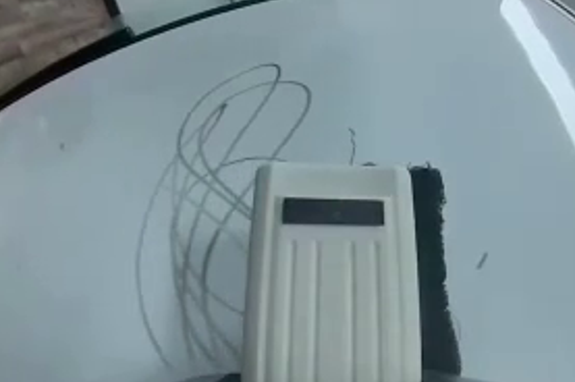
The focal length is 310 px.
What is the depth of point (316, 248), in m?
0.095
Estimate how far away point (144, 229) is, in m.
0.188
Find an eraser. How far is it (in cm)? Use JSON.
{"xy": [331, 333], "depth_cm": 8.8}
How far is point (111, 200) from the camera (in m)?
0.205
